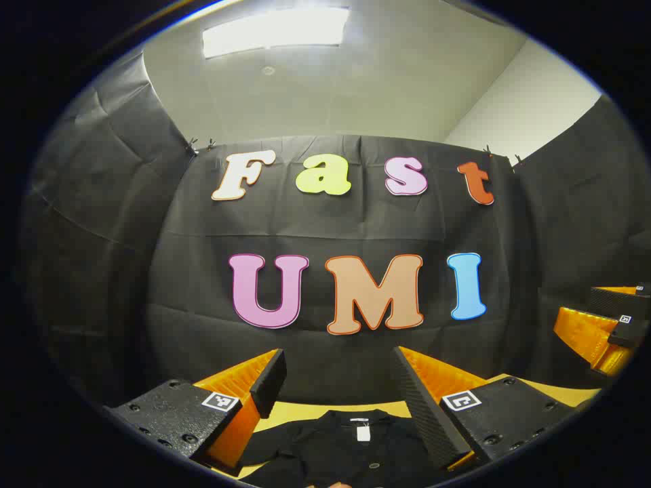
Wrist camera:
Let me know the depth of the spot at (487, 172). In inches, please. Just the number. 29.2
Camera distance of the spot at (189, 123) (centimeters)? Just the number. 194.1
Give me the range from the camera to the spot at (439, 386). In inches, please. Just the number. 3.2
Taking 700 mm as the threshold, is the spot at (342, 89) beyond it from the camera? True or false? true
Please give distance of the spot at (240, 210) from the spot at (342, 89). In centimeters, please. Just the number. 180.8
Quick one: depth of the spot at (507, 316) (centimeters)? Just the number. 52.9
